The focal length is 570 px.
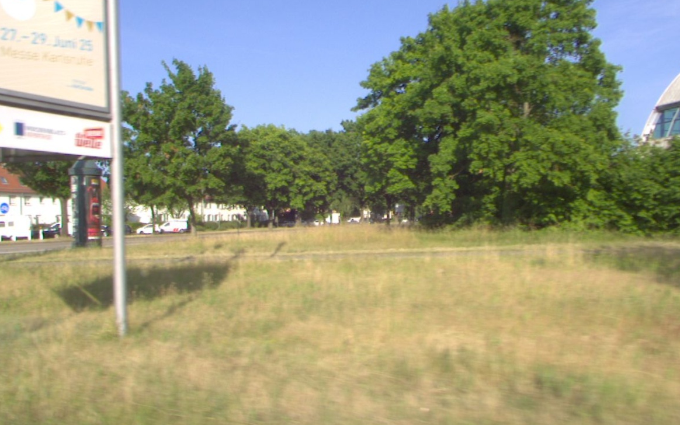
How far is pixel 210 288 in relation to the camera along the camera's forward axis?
12.4m

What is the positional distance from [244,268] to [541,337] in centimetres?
903

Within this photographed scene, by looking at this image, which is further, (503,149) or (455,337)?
(503,149)

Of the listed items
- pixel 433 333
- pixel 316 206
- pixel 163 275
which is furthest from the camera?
pixel 316 206

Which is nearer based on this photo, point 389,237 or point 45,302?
point 45,302

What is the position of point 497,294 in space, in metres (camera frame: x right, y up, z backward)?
(2.86, -1.44, -10.51)

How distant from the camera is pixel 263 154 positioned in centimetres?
4865

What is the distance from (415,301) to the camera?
34.4 ft

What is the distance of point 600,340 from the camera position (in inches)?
280

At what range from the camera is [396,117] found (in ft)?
117

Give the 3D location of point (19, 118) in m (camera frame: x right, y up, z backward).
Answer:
(-3.72, 1.04, -6.58)

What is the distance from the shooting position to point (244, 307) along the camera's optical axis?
9.97 meters

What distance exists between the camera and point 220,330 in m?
7.97

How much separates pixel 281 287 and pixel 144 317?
369cm

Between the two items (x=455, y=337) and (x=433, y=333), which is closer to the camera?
(x=455, y=337)

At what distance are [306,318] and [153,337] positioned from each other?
252 cm

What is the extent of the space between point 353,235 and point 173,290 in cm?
1662

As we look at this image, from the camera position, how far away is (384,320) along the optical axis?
28.7 feet

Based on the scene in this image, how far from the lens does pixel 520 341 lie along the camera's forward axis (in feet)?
23.1

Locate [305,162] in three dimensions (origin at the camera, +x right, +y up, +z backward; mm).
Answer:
(-2872, 3949, -47513)

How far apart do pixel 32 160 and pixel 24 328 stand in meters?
2.39

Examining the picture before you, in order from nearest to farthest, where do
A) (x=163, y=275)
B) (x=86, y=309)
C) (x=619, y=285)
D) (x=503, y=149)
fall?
1. (x=86, y=309)
2. (x=619, y=285)
3. (x=163, y=275)
4. (x=503, y=149)

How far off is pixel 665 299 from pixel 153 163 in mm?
37162
